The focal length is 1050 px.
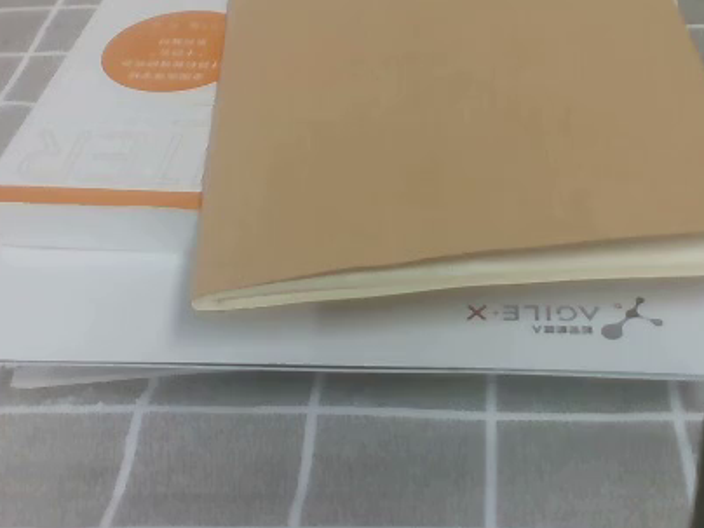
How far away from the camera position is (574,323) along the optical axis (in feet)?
0.87

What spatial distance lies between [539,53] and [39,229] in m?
0.15

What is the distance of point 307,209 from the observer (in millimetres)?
274

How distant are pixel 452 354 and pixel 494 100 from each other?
0.07 metres

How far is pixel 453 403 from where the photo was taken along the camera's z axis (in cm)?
27.7

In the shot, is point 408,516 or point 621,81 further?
point 621,81

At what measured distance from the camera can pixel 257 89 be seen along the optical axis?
0.32 metres

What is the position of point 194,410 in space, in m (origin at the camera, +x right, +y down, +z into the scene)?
(-0.043, 0.040, 0.287)

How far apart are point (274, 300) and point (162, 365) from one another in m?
0.04

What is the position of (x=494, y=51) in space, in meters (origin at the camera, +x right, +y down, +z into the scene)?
(0.041, -0.062, 0.307)

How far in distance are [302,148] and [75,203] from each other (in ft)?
0.21

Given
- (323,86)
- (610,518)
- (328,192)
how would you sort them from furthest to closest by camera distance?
(323,86)
(328,192)
(610,518)

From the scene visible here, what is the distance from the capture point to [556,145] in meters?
0.27

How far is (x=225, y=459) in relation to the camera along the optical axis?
0.27m

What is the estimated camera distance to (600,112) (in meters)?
0.28

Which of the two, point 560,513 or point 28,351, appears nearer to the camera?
point 560,513

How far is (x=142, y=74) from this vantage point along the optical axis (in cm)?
34.4

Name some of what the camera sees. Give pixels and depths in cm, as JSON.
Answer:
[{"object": "brown notebook", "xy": [462, 67], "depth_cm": 30.6}]
